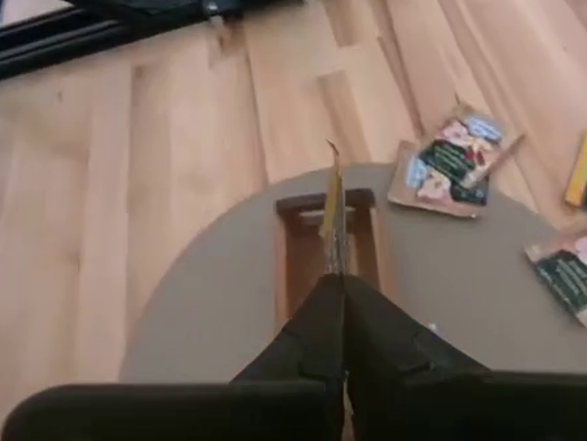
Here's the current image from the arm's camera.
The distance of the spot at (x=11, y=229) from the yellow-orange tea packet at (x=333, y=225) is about 0.412 m.
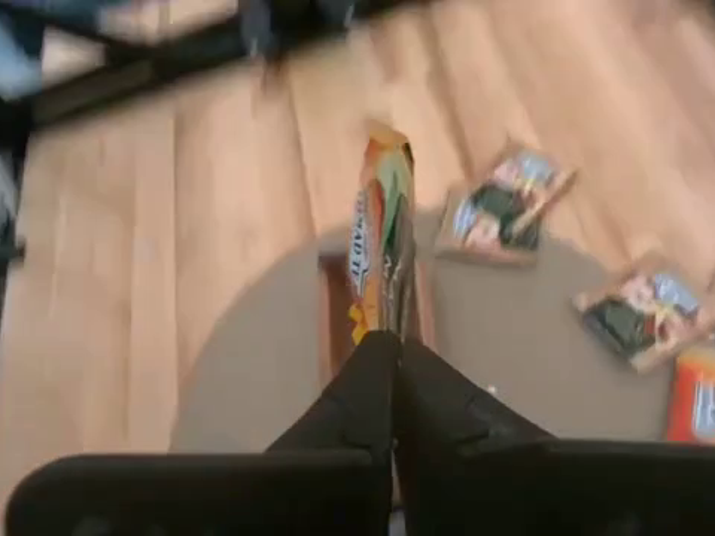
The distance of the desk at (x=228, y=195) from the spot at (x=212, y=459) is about 0.454 m.
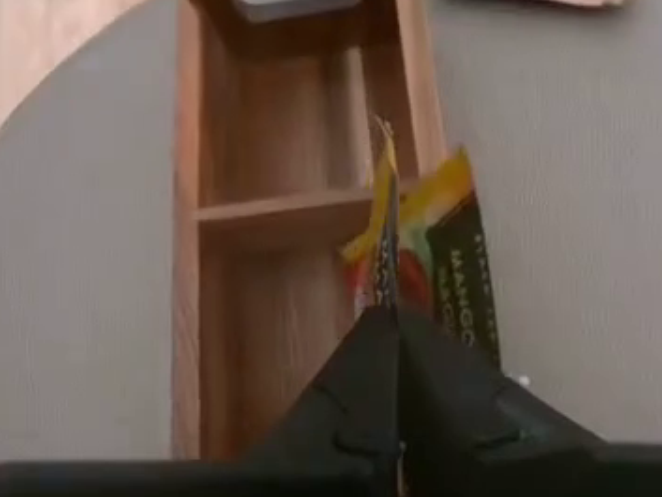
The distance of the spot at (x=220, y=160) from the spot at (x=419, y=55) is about 0.072 m.
